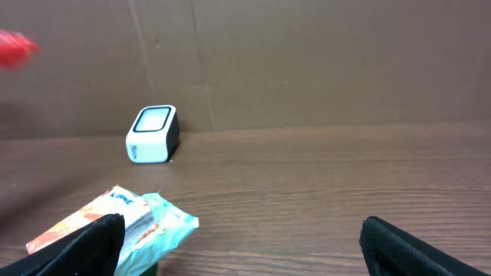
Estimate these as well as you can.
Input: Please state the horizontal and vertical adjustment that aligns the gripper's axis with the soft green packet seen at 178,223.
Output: Move the gripper 54 mm left and 79 mm down.
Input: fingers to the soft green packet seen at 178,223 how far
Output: The gap is 128 mm.
